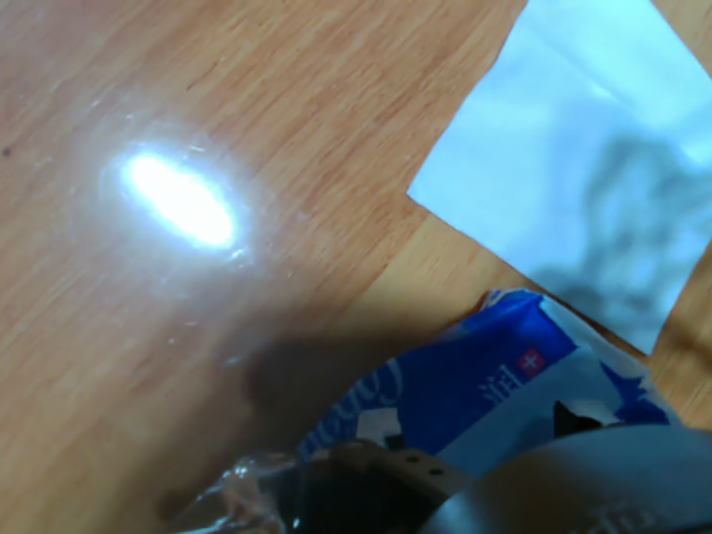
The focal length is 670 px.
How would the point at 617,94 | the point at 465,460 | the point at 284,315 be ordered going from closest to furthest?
the point at 465,460, the point at 284,315, the point at 617,94

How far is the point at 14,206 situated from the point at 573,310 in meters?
0.203

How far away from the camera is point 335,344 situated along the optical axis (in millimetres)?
241

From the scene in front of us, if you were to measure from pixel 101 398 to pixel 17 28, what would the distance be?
0.125 metres

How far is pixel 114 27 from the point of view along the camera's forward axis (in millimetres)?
229

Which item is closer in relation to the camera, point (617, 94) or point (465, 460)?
point (465, 460)

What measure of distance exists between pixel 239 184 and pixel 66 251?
6.1cm

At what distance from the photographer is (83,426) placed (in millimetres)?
223

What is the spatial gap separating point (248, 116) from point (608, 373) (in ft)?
0.492

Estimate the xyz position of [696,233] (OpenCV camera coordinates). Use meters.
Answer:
(0.137, -0.013, 0.271)

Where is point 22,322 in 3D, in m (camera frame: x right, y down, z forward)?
(-0.109, 0.018, 0.221)

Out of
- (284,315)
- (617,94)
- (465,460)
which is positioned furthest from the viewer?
(617,94)

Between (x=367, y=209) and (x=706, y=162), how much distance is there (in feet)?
0.466

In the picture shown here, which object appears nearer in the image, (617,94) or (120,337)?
(120,337)

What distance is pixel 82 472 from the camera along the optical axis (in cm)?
22.3

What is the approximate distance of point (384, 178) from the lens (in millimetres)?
246

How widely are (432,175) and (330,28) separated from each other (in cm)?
6.4

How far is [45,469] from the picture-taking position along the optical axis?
0.221 meters

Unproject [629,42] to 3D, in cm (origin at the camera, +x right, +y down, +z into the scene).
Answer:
(10.8, -8.9, 26.6)

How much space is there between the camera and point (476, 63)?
254 mm

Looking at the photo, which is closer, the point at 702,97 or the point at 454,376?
the point at 454,376

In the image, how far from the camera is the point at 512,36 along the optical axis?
257 millimetres

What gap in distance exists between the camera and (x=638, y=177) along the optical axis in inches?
10.46
